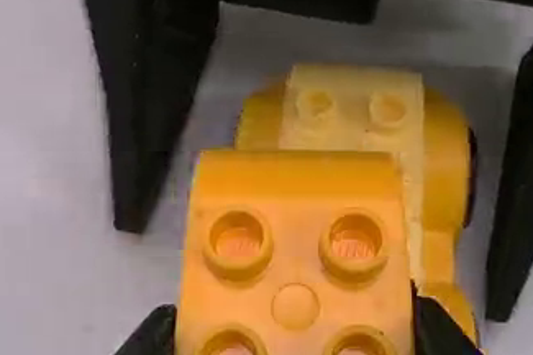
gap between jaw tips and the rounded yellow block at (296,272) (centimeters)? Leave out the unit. 1.4
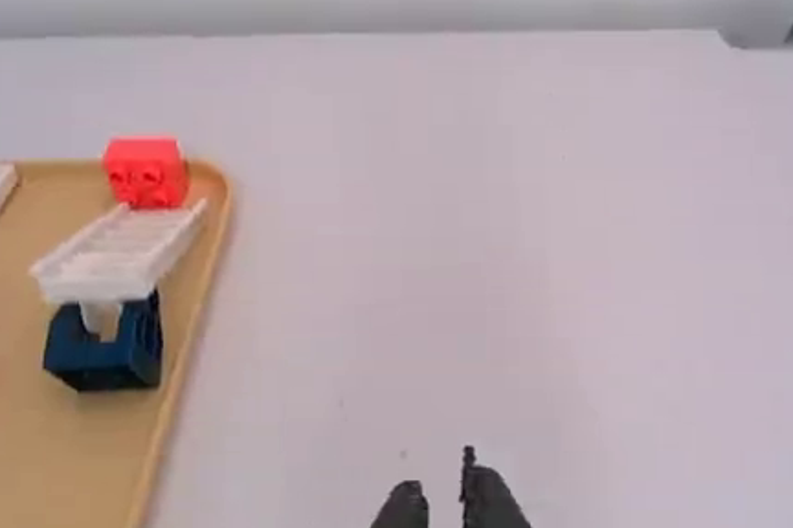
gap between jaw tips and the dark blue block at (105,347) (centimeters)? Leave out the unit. 21.0
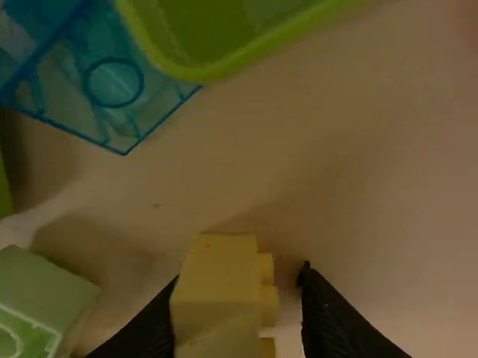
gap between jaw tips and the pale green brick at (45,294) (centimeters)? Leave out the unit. 6.0
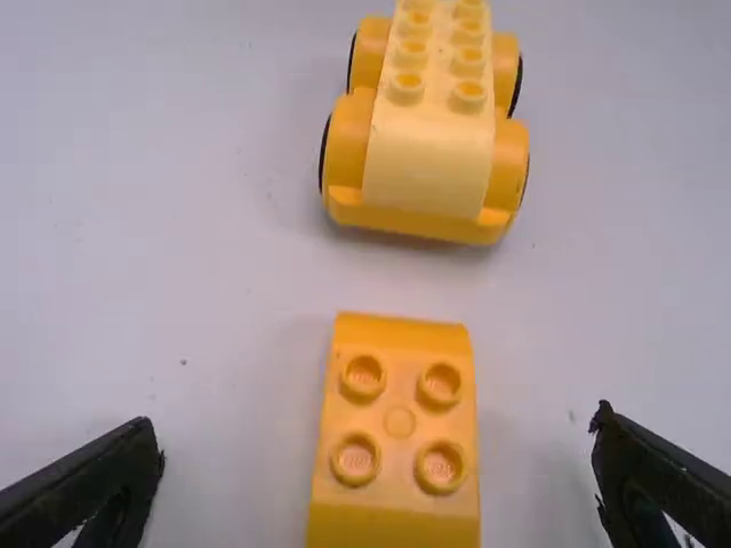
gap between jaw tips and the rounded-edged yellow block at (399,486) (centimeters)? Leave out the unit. 1.5
